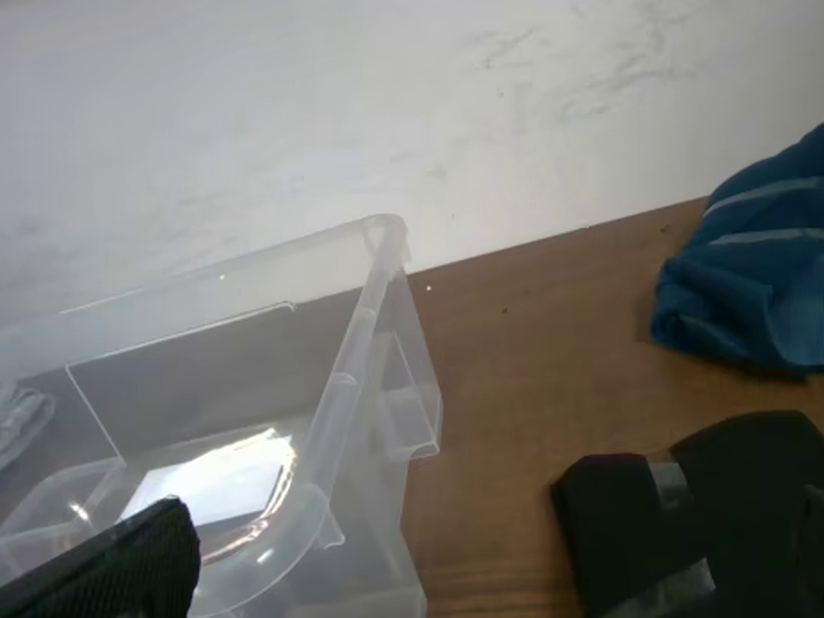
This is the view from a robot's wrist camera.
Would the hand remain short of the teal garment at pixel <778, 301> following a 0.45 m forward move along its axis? No.
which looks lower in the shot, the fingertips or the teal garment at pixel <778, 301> The fingertips.
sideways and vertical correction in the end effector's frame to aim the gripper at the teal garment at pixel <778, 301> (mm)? Right 169 mm, down 53 mm.
